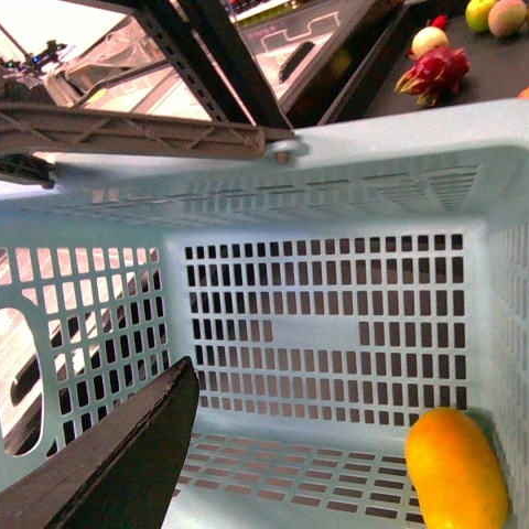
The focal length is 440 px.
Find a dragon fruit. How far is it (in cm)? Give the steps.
Location: (435, 72)
Opposite edges: (418, 97), (457, 49)
Size in the image = sqrt((457 - 418)^2 + (97 - 49)^2) = 62 px
Real size: about 13.3 cm
Depth = focal length * real size / size in the image = 440 * 13.3 / 62 = 94.4 cm
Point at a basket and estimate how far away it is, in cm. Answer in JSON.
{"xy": [310, 332], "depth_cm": 42.0}
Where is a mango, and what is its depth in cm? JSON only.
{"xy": [454, 468], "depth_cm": 29.5}
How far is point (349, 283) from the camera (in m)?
0.403
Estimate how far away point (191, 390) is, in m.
0.096
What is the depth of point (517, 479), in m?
0.276
